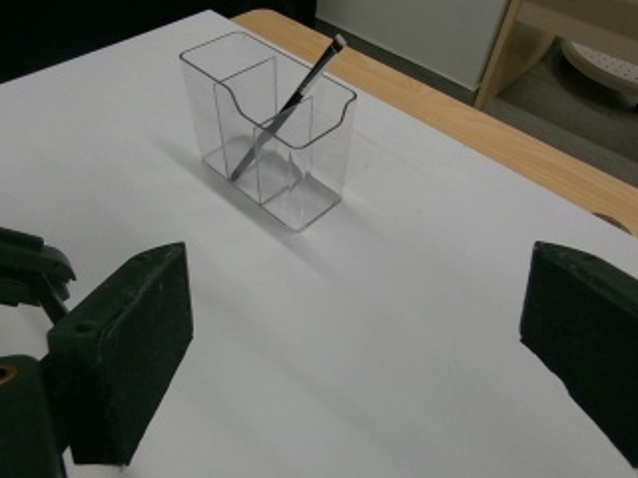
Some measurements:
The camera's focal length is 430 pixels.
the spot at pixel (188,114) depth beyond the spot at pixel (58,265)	9 in
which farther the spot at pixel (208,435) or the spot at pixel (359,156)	the spot at pixel (359,156)
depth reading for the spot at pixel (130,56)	20 in
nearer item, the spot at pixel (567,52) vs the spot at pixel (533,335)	the spot at pixel (533,335)
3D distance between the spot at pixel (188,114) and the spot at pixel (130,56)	6 in
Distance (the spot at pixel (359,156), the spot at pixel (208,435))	11 in
